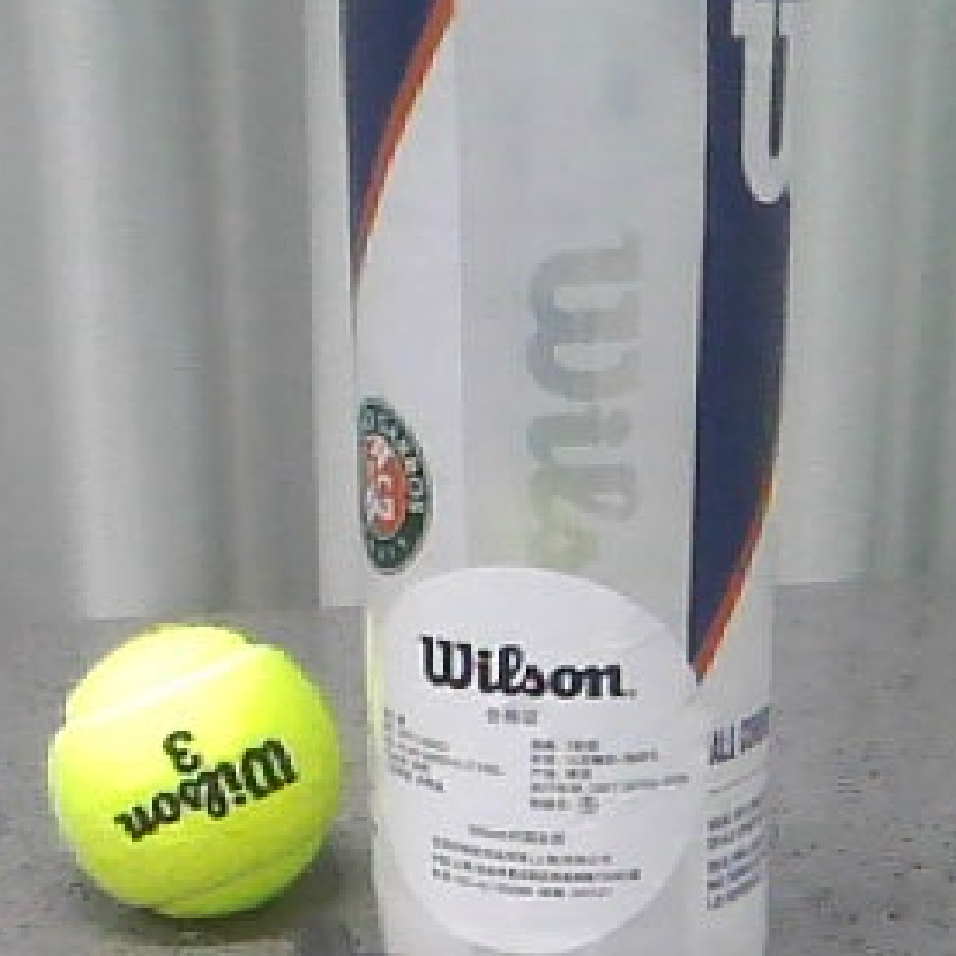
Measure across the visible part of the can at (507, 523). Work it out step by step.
True size ≈ 7.1 cm
Endpoints: (355, 523), (767, 523)
Apparent size = 767 - 355 = 412 px
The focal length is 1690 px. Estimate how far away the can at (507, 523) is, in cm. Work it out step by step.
Depth = focal length × true size / apparent size = 1690 × 7.1 / 412 = 29.1 cm
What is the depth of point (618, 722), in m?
0.286
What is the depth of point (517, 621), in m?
0.283
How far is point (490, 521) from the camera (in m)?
0.280
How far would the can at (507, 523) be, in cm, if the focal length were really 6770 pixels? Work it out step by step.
Depth = focal length × true size / apparent size = 6770 × 7.1 / 412 = 116.7 cm
